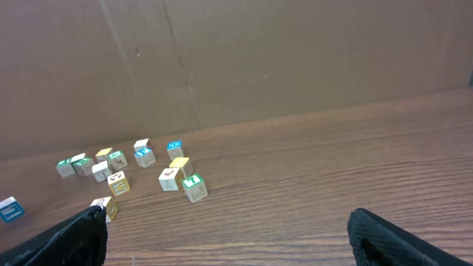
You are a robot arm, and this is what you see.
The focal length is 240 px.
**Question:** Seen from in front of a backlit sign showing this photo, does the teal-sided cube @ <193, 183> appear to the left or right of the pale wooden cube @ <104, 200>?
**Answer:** right

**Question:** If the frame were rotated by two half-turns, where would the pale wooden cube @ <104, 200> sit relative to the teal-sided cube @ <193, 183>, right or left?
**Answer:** left

